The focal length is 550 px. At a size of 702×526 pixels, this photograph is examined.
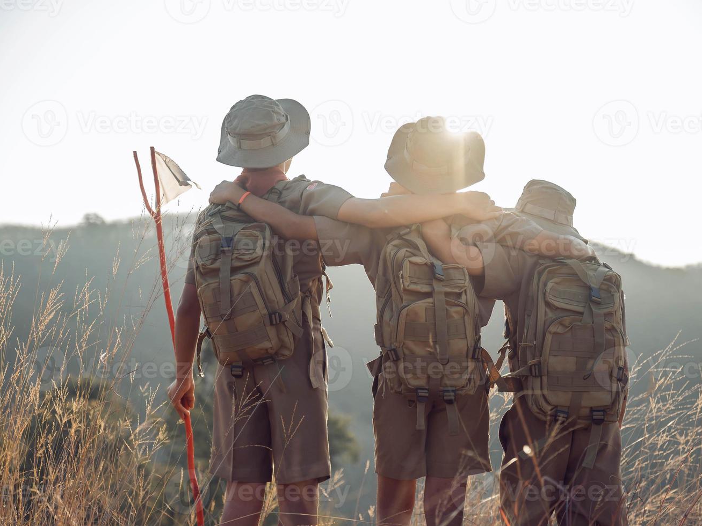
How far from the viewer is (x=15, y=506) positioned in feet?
7.41

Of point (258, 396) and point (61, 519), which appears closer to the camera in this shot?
point (61, 519)

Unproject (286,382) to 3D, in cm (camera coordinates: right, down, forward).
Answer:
(-30, 55, 255)

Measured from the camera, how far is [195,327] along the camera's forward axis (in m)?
2.83

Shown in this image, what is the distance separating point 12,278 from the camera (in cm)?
268

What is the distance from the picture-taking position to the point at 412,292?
2467 mm

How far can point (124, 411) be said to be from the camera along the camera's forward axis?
2516 mm

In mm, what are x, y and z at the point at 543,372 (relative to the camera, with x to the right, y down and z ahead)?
(897, 510, 2543)

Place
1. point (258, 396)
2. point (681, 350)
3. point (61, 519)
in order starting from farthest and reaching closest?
point (681, 350), point (258, 396), point (61, 519)

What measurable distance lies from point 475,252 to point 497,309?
2743 cm

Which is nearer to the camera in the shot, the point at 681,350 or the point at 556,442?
the point at 556,442

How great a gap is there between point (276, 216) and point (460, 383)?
1139 millimetres

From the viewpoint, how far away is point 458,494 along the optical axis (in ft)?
8.12

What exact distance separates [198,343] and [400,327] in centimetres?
99

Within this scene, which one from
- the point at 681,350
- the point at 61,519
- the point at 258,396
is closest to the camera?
the point at 61,519

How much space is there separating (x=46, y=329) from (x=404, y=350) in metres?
1.94

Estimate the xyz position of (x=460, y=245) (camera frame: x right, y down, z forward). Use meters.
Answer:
(0.52, -0.08, 2.61)

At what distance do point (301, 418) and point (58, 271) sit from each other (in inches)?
1752

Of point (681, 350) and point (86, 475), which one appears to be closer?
point (86, 475)

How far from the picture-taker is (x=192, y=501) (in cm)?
351

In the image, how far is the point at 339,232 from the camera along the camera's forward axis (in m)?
2.57

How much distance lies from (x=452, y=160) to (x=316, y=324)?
1062 millimetres

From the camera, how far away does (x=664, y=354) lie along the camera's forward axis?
3286 mm
